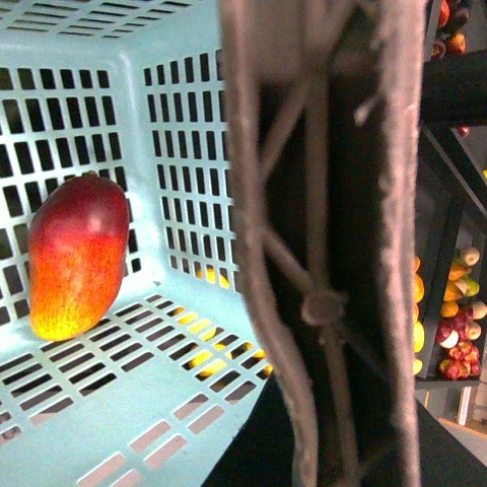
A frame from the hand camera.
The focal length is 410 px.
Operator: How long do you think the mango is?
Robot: 0.11 metres
